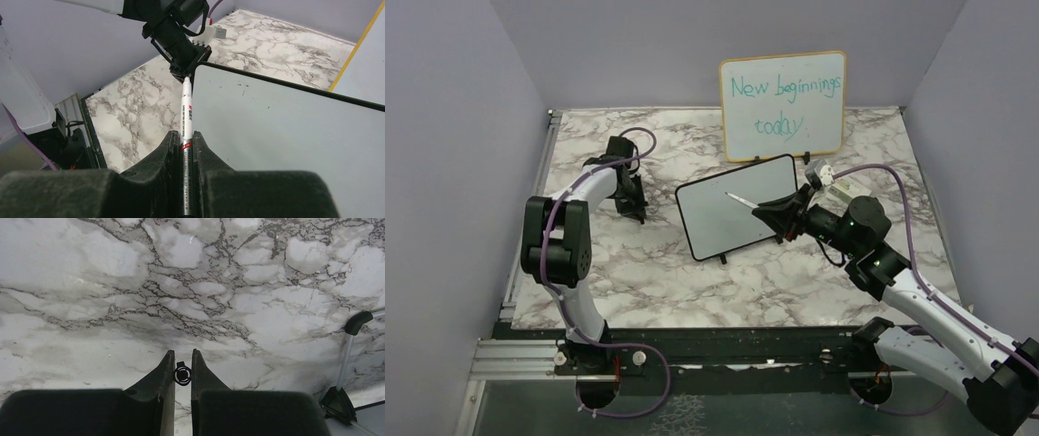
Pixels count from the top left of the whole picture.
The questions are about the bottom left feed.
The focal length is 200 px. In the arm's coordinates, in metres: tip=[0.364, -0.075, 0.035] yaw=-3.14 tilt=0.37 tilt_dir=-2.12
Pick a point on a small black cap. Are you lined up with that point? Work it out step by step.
Small black cap: pixel (182, 375)
Where the gripper would land: (180, 340)
Offset right in the image ≈ -0.005 m
Offset up in the image ≈ -0.007 m
Image right, in the arm's axes = (cos(yaw), sin(yaw)) = (cos(-3.14), sin(-3.14)) = (-1.000, -0.002)
Image up, in the arm's axes = (-sin(yaw), cos(yaw)) = (0.002, -1.000)
Move = offset right × image right + offset up × image up = -0.005 × (-1.000, -0.002) + (-0.007) × (0.002, -1.000) = (0.005, 0.007) m
Goal = tip + move = (0.364, -0.075) + (0.005, 0.007) = (0.369, -0.068) m
Distance to move = √(0.005² + 0.007²) = 0.009 m
Lined up (within 0.02 m)? 0.009 < 0.02, so yes
